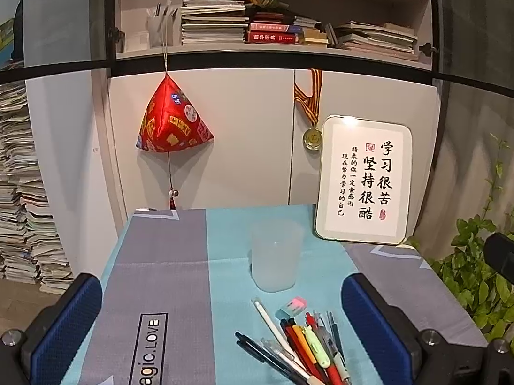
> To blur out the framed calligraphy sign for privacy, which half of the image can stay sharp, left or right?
left
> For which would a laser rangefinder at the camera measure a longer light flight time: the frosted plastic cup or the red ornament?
the red ornament
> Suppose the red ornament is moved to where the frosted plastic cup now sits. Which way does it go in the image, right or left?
right
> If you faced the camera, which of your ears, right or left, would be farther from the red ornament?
left
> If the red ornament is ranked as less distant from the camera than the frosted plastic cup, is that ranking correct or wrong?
wrong
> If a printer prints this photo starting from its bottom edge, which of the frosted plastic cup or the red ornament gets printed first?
the frosted plastic cup
